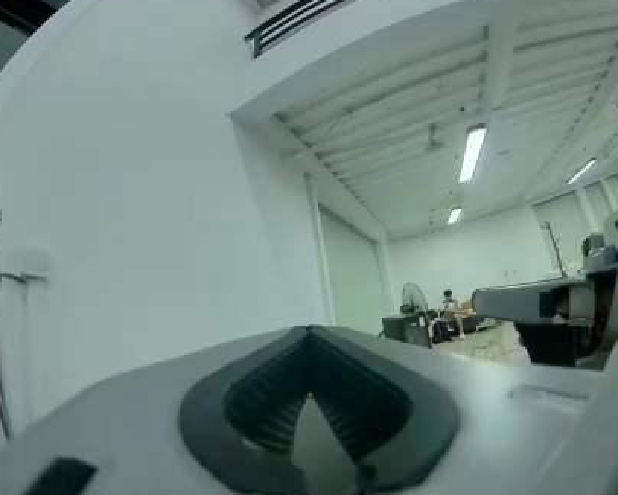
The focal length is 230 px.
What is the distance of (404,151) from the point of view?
245.4 cm

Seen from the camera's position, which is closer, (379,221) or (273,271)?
(273,271)

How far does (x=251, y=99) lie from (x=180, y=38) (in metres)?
0.663

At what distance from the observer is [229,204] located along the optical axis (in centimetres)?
123.6

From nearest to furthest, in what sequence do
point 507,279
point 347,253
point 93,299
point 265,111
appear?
1. point 93,299
2. point 265,111
3. point 347,253
4. point 507,279

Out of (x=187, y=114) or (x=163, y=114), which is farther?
(x=187, y=114)

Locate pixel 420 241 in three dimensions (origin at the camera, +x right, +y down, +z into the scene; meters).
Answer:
(2.806, -0.108, 5.500)

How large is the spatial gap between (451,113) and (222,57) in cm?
216.9

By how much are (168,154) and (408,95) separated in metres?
1.861

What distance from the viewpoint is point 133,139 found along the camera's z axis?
0.750 metres

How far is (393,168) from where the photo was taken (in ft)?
9.252

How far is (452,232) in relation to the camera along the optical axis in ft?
16.848

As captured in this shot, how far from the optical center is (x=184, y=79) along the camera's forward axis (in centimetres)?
102.9

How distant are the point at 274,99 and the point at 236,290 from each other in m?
1.225

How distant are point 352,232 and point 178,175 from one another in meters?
3.399

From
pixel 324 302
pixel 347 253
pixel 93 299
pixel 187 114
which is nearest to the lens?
pixel 93 299

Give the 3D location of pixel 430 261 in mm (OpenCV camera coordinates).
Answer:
(2953, 384, 5333)

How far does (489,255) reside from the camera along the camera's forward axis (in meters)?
4.658

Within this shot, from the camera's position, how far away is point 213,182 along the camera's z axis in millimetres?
1156

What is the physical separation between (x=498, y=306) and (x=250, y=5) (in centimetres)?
389.3

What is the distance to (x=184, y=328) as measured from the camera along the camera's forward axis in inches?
33.91

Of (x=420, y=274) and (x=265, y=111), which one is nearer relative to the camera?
(x=265, y=111)

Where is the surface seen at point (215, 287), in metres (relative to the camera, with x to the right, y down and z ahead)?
(-0.442, 0.196, 1.048)
